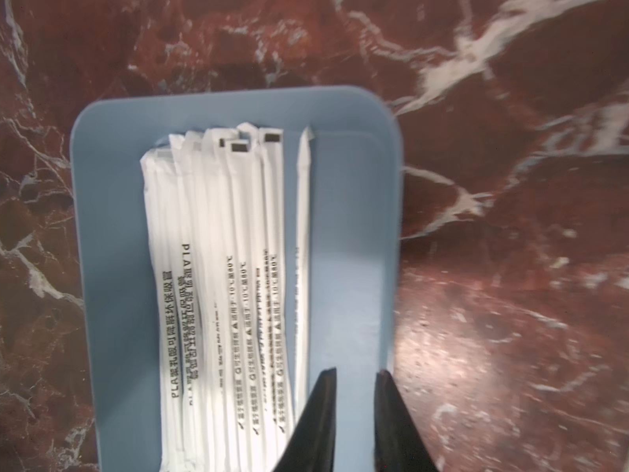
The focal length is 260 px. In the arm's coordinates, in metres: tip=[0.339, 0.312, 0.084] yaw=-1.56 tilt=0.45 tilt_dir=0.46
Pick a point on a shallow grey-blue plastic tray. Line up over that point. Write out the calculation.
Shallow grey-blue plastic tray: at (119, 128)
Where the gripper would land: (378, 313)
Error right in the picture ≈ -0.168 m
Error up in the picture ≈ 0.108 m
Picture right, in the arm's axes = (cos(yaw), sin(yaw)) = (cos(-1.56), sin(-1.56)) = (0.011, -1.000)
Picture up, in the arm's axes = (-sin(yaw), cos(yaw)) = (1.000, 0.011)
Move = error right × picture right + error up × picture up = -0.168 × (0.011, -1.000) + 0.108 × (1.000, 0.011) = (0.106, 0.169) m
Target = tip + move = (0.339, 0.312) + (0.106, 0.169) = (0.445, 0.481) m
Distance to move = √(0.106² + 0.169²) = 0.199 m
Lined up already (within 0.02 m)? 0.199 ≥ 0.02, so no
